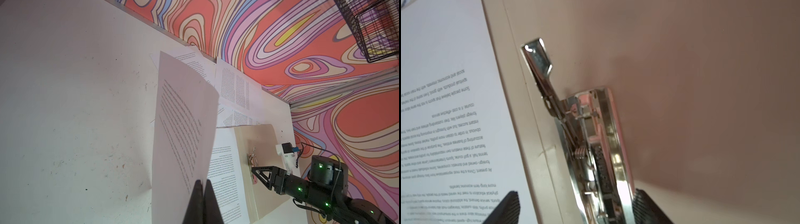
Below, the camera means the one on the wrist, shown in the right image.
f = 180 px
<question>Break down the path from the hand to the folder @ x=715, y=50 into its three gripper-frame parts. Use a full sentence.</question>
<answer>The gripper-frame move from the fingertips to the folder @ x=715, y=50 is 73 millimetres to the right, 67 millimetres up and 29 millimetres forward.</answer>
<question>how far is the metal clip @ x=593, y=150 in front of gripper along the direction its pointing
Use a full sentence.</question>
<answer>Along the tool axis, the metal clip @ x=593, y=150 sits beyond the tool tip by 16 millimetres.</answer>
<question>Report the horizontal and vertical correction that brings the gripper in line with the metal clip @ x=593, y=150. Use a full sentence.</question>
<answer>To center the metal clip @ x=593, y=150 on the tool axis, the gripper moves 12 millimetres to the right and 18 millimetres up.</answer>
